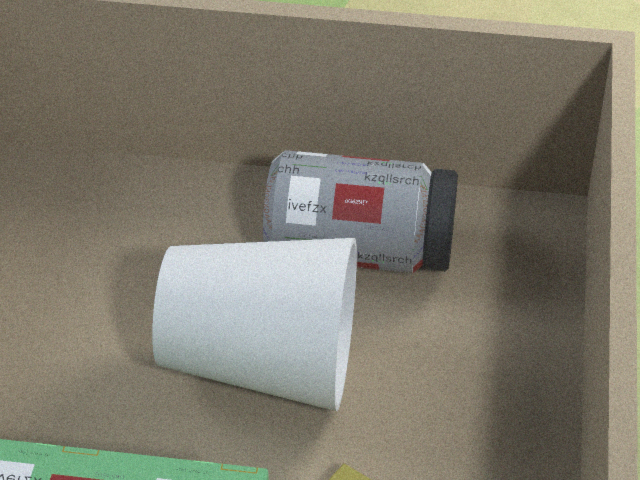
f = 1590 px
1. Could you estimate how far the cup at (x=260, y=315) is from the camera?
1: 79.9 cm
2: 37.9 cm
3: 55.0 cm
1: 79.9 cm
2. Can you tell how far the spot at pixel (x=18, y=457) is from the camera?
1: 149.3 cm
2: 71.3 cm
2: 71.3 cm
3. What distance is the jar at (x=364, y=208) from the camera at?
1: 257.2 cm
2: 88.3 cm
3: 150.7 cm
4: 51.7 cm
2: 88.3 cm
